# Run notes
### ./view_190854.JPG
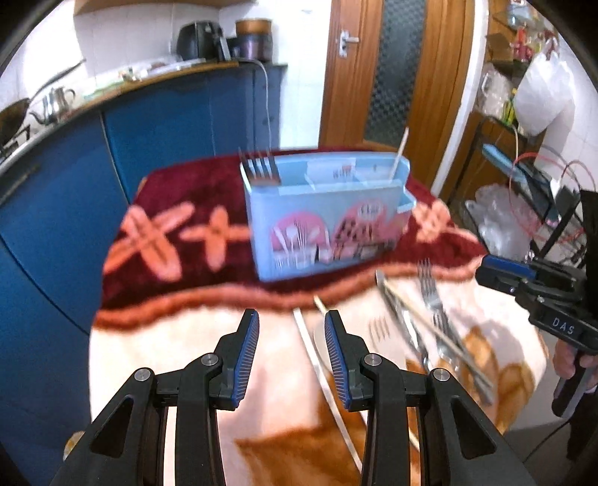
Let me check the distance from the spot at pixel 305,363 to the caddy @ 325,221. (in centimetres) 12.7 centimetres
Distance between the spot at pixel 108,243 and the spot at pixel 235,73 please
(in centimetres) 86.8 centimetres
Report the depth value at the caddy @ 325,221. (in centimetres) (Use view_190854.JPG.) 20.4 centimetres
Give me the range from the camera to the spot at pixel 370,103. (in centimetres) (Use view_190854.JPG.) 112.0 centimetres
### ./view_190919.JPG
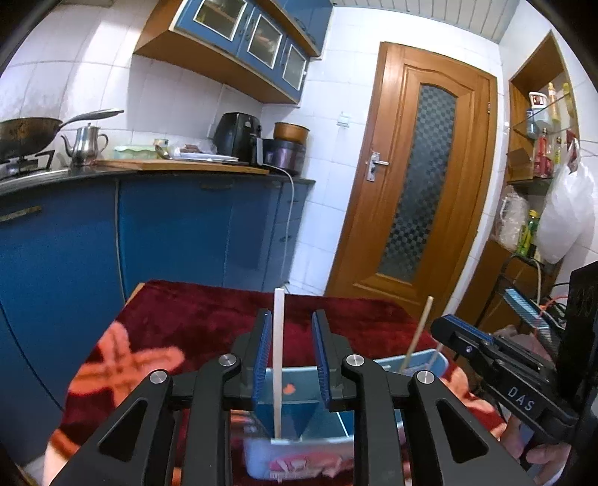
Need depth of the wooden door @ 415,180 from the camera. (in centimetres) 117.6 centimetres
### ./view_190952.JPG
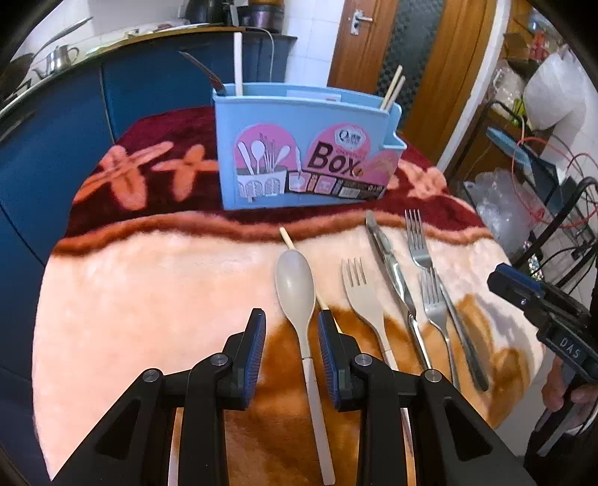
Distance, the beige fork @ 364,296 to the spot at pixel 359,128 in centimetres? 13.8 centimetres
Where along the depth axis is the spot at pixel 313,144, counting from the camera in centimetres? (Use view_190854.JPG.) 150.7 centimetres
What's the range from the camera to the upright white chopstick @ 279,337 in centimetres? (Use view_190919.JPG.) 14.6 centimetres
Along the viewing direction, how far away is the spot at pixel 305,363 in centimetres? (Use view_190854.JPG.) 18.6 centimetres
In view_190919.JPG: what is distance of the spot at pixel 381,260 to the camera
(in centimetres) 138.2 centimetres
